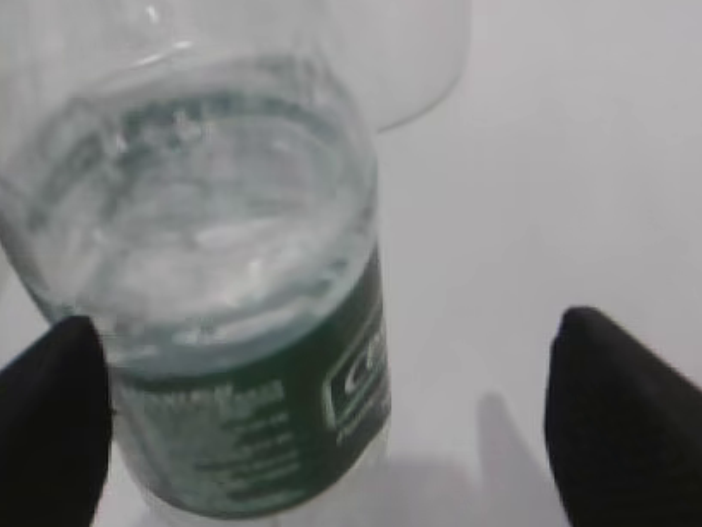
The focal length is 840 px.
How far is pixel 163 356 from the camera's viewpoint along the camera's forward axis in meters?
0.114

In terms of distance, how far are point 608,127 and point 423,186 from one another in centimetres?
5.8

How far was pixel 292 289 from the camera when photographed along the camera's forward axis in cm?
11.6

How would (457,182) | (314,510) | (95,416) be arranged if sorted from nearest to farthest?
(95,416)
(314,510)
(457,182)

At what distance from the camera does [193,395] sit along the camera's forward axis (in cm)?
12.1

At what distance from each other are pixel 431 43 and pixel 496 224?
64 millimetres

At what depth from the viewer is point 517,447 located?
0.608 feet

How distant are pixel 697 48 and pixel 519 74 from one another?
56 mm

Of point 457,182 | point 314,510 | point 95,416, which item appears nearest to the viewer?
point 95,416

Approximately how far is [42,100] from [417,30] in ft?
0.417

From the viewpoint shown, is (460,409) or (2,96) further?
(2,96)

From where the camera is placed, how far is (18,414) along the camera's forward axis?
90 mm

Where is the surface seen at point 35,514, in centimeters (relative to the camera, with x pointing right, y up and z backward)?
(-3.3, -2.6, -9.1)

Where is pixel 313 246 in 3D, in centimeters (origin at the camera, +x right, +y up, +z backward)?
(-0.5, 0.2, -11.7)

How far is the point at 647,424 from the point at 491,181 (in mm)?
149

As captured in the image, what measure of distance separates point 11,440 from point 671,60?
0.764 ft

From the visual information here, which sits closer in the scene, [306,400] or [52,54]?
[306,400]

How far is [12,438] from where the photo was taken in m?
0.087

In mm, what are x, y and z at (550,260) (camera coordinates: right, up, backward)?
(50, 1, -215)

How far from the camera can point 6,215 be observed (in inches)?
9.42

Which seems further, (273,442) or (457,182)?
(457,182)

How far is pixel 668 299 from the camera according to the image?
20.5 cm

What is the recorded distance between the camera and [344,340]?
0.427ft
